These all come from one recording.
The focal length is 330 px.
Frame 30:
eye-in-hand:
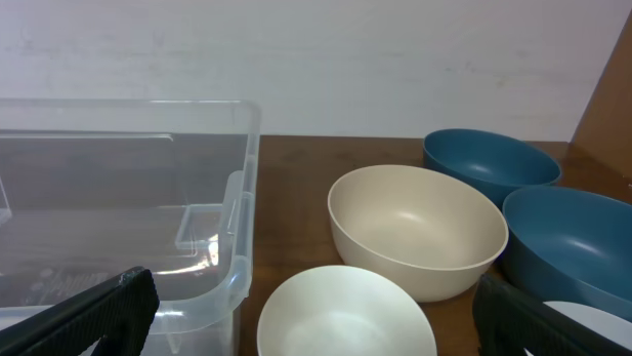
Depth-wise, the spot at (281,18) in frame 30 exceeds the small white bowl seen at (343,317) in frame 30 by 233 millimetres.
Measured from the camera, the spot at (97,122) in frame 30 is 340 millimetres away.
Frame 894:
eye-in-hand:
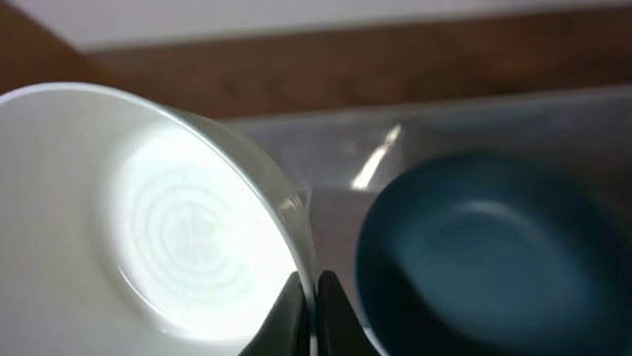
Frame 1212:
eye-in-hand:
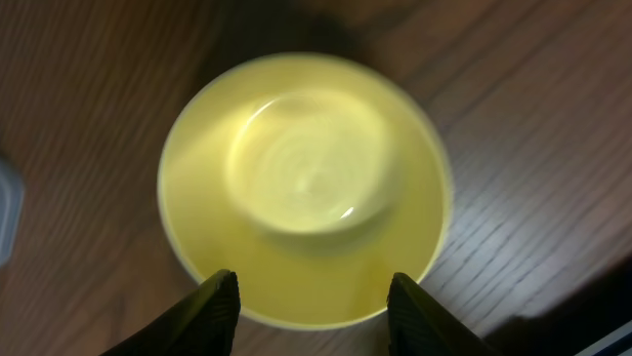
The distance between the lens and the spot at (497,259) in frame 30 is 357 millimetres.
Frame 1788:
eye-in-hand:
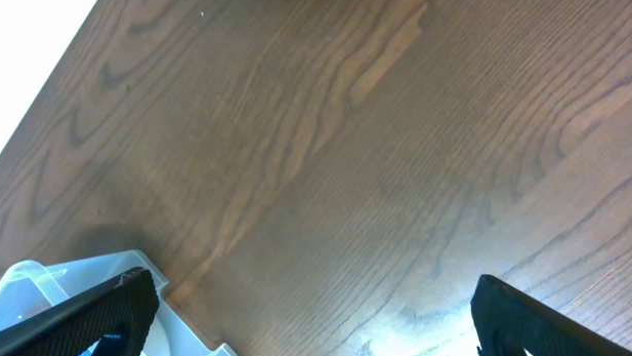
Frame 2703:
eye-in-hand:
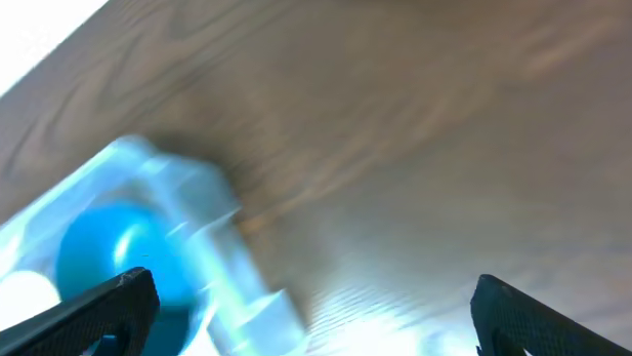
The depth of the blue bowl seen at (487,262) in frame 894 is 266 millimetres.
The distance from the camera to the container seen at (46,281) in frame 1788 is 295 millimetres.
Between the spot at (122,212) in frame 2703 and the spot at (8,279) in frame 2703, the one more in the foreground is the spot at (122,212) in frame 2703.
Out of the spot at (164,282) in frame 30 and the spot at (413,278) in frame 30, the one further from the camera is the spot at (164,282) in frame 30.
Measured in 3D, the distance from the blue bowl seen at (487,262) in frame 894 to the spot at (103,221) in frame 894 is 265 millimetres.
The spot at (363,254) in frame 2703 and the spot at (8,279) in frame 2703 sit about 499 millimetres from each other.
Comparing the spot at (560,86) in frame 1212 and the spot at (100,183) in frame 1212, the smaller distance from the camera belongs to the spot at (560,86) in frame 1212.
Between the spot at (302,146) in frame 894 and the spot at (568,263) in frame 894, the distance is 285 millimetres.
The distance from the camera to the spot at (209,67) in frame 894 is 544 millimetres.
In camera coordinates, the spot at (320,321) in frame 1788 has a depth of 371 millimetres.
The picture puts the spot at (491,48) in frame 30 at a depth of 557 millimetres.
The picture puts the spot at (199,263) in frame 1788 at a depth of 405 millimetres.
